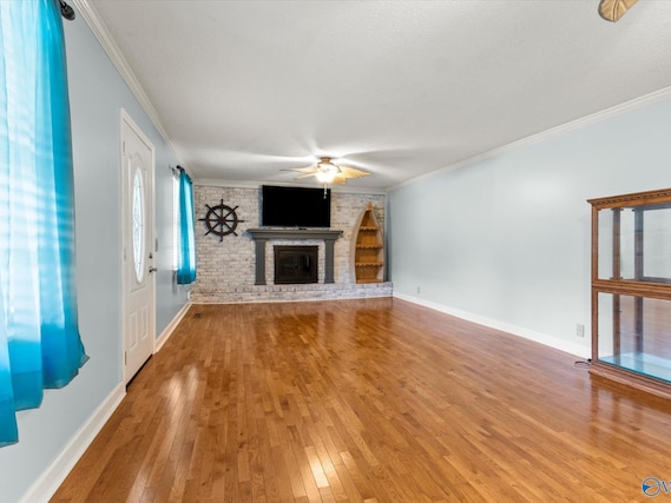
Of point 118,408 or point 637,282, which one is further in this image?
point 637,282

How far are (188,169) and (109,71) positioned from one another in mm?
3818

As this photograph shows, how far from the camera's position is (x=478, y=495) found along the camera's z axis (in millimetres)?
1619

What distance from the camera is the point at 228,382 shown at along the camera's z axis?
2975 millimetres

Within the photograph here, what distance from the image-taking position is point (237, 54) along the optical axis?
8.08 ft

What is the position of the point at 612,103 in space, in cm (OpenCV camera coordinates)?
(267, -143, 324)

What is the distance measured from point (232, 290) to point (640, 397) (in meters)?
6.44

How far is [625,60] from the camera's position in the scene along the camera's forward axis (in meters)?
2.51

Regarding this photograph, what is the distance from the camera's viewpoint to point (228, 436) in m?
2.12

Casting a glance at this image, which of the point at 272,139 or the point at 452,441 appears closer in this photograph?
the point at 452,441

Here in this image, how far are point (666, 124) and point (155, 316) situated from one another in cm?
532

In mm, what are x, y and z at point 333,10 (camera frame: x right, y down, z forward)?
(-14, -1430, 1991)

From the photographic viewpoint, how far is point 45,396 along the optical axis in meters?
1.59

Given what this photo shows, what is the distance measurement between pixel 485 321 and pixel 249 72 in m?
4.47

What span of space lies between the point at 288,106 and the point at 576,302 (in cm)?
374

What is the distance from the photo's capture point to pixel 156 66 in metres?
2.66

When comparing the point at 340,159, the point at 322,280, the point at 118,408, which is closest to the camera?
the point at 118,408

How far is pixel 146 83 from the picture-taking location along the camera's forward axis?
2.94 metres

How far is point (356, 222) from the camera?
7.79 meters

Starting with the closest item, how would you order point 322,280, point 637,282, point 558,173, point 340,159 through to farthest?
point 637,282
point 558,173
point 340,159
point 322,280

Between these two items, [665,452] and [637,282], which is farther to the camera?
[637,282]

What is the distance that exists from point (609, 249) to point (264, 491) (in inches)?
146

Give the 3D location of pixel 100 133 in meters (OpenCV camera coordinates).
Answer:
(-1.60, -0.81, 2.31)
